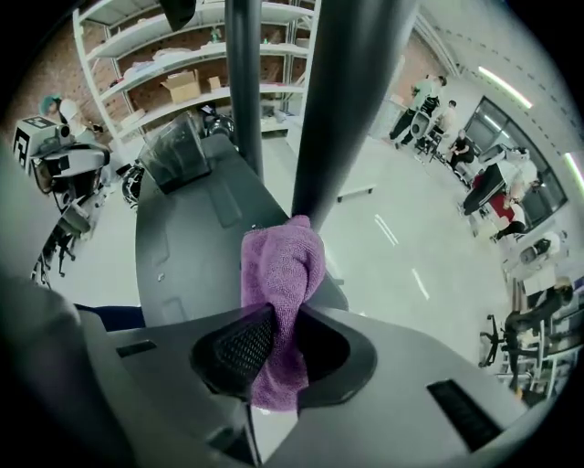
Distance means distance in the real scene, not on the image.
**What's the length of the vector from the spot at column 266, row 156 to the spot at column 383, row 132?**
Around 242.4 cm.

**I'd like the distance from the camera to the spot at column 245, row 193.**
Around 19.9 cm.

**Camera distance of the spot at column 266, row 156?**
Around 130.2 cm.

**Tell me which of the spot at column 213, row 123 and the spot at column 165, row 291 is more distant from the lens.**
The spot at column 213, row 123.

**quick q: the spot at column 406, row 183 under 90 cm from the cam? (Y/N)**
N.

**Identify whichever of the spot at column 383, row 132 and the spot at column 232, row 278 lies farther from the camera.**
The spot at column 383, row 132.

